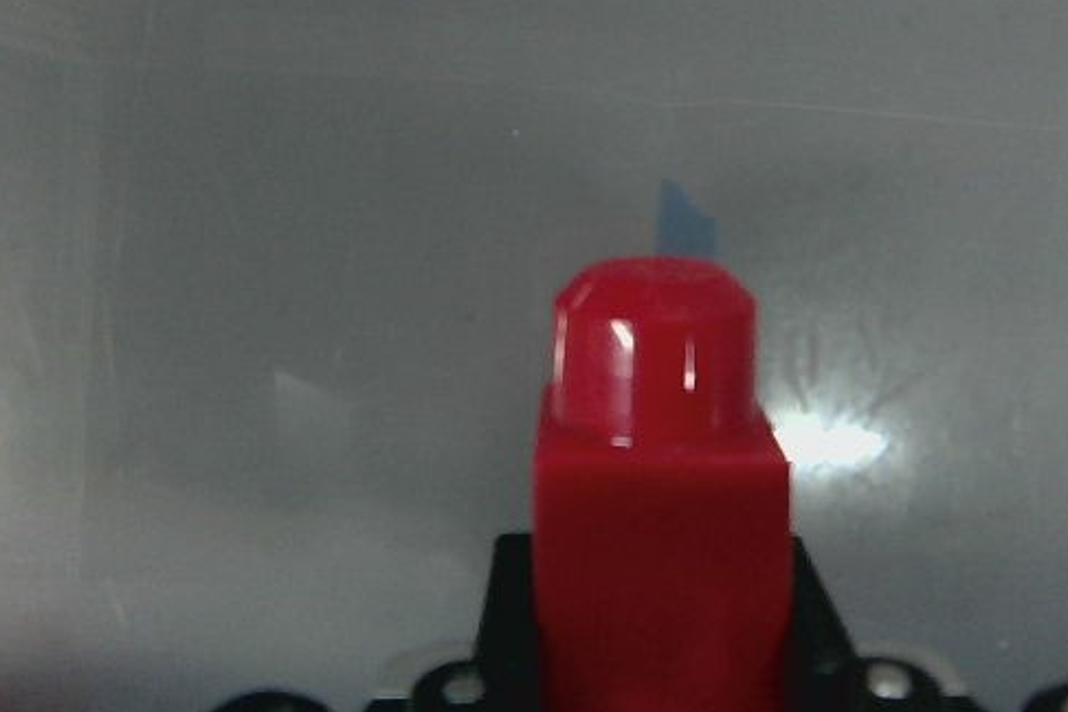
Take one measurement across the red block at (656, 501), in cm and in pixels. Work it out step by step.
Actual span ≈ 3.2 cm
Endpoints: (535, 501), (790, 501)
Apparent span = 790 - 535 = 255 px
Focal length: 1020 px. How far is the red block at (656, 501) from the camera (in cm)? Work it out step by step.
Depth = focal length · actual span / apparent span = 1020 · 3.2 / 255 = 12.8 cm
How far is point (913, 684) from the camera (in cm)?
11.2
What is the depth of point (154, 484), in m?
0.163
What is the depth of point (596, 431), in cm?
13.5
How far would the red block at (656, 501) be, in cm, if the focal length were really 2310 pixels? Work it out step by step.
Depth = focal length · actual span / apparent span = 2310 · 3.2 / 255 = 29.0 cm
